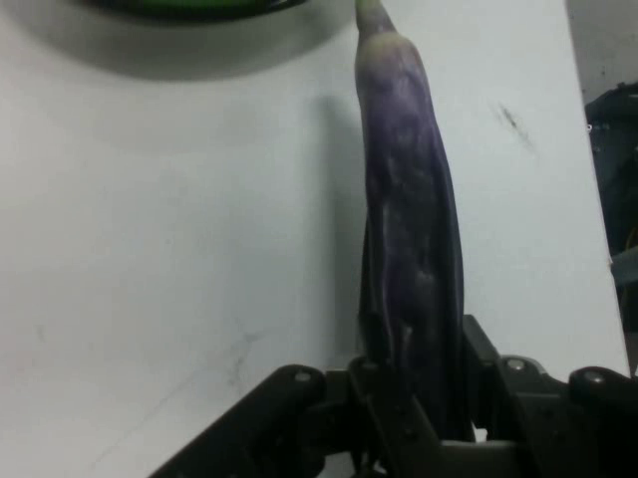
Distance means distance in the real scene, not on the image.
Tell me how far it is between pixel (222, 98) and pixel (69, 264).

91 mm

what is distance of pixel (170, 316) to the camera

236 mm

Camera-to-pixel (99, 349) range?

233 mm

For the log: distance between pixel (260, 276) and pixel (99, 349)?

67 mm

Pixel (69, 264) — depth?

238 mm

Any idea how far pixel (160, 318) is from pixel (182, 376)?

24 mm

